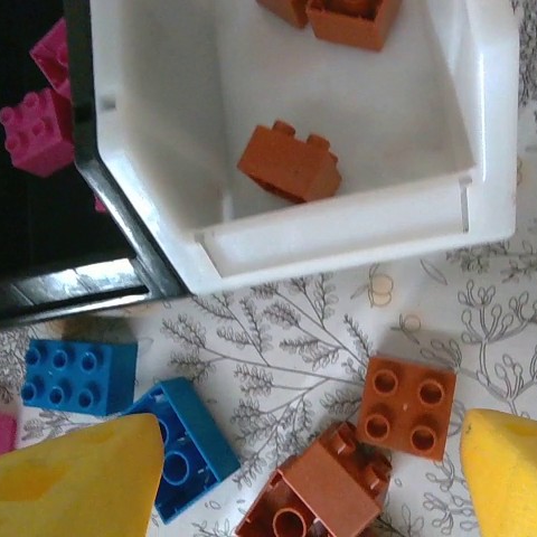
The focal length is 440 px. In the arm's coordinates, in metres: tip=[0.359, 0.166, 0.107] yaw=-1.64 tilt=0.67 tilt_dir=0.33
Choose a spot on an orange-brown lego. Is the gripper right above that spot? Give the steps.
Orange-brown lego: at (406, 407)
Spot straight below the gripper: (366, 396)
Offset right in the picture: about 0.013 m
Offset up in the picture: about -0.004 m
Picture right, in the arm's axes = (cos(yaw), sin(yaw)) = (cos(-1.64), sin(-1.64)) = (-0.069, -0.998)
Picture up, in the arm's axes = (-sin(yaw), cos(yaw)) = (0.998, -0.069)
Move = offset right * picture right + offset up * picture up = 0.013 * (-0.069, -0.998) + (-0.004) * (0.998, -0.069) = (-0.005, -0.013) m
Goal = tip + move = (0.359, 0.166) + (-0.005, -0.013) = (0.354, 0.153) m
Distance to move = sqrt((-0.005)^2 + (-0.013)^2) = 0.014 m
Lined up (within 0.02 m)? 0.014 < 0.02, so yes
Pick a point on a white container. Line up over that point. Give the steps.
White container: at (416, 116)
Spot straight below the gripper: (366, 396)
Offset right in the picture: about 0.023 m
Offset up in the picture: about 0.114 m
Picture right, in the arm's axes = (cos(yaw), sin(yaw)) = (cos(-1.64), sin(-1.64)) = (-0.069, -0.998)
Picture up, in the arm's axes = (-sin(yaw), cos(yaw)) = (0.998, -0.069)
Move = offset right * picture right + offset up * picture up = 0.023 * (-0.069, -0.998) + 0.114 * (0.998, -0.069) = (0.112, -0.031) m
Goal = tip + move = (0.359, 0.166) + (0.112, -0.031) = (0.471, 0.135) m
Distance to move = sqrt(0.112^2 + (-0.031)^2) = 0.116 m
Lined up before the move (within 0.02 m)? 0.116 >= 0.02, so no
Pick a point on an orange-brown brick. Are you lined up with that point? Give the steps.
Orange-brown brick: at (354, 22)
Spot straight below the gripper: (366, 396)
Offset right in the picture: about 0.002 m
Offset up in the picture: about 0.147 m
Picture right, in the arm's axes = (cos(yaw), sin(yaw)) = (cos(-1.64), sin(-1.64)) = (-0.069, -0.998)
Picture up, in the arm's axes = (-sin(yaw), cos(yaw)) = (0.998, -0.069)
Move = offset right * picture right + offset up * picture up = 0.002 * (-0.069, -0.998) + 0.147 * (0.998, -0.069) = (0.147, -0.012) m
Goal = tip + move = (0.359, 0.166) + (0.147, -0.012) = (0.506, 0.154) m
Distance to move = sqrt(0.147^2 + (-0.012)^2) = 0.147 m
Lined up (within 0.02 m)? 0.147 >= 0.02, so no
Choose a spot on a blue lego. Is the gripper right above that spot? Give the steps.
Blue lego: at (71, 377)
Spot straight below the gripper: (366, 396)
Offset right in the picture: about -0.136 m
Offset up in the picture: about 0.006 m
Picture right, in the arm's axes = (cos(yaw), sin(yaw)) = (cos(-1.64), sin(-1.64)) = (-0.069, -0.998)
Picture up, in the arm's axes = (-sin(yaw), cos(yaw)) = (0.998, -0.069)
Move = offset right * picture right + offset up * picture up = -0.136 * (-0.069, -0.998) + 0.006 * (0.998, -0.069) = (0.015, 0.135) m
Goal = tip + move = (0.359, 0.166) + (0.015, 0.135) = (0.374, 0.301) m
Distance to move = sqrt(0.015^2 + 0.135^2) = 0.136 m
Lined up (within 0.02 m)? 0.136 >= 0.02, so no
